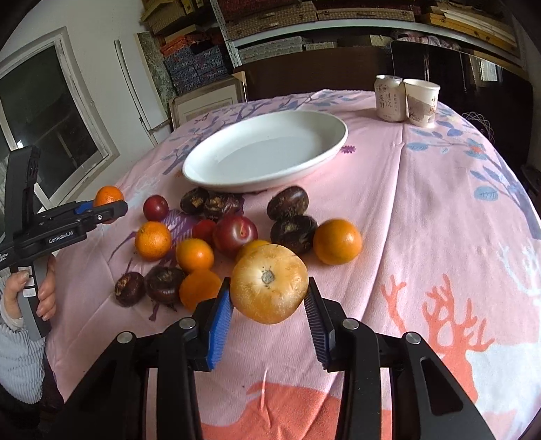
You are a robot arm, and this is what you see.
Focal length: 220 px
Q1. Which lies at a shorter distance from the camera: the spot at pixel (349, 157) or the spot at pixel (196, 113)?
A1. the spot at pixel (349, 157)

Q2. What's the distance from my viewpoint to the spot at pixel (300, 55), in m?
A2. 0.938 m

Q3. Which one's nearer, the spot at pixel (381, 188) or the spot at pixel (143, 314)?
A3. the spot at pixel (143, 314)

Q4. Distance of the spot at pixel (154, 134) from the lens, in m?
A4. 1.359 m

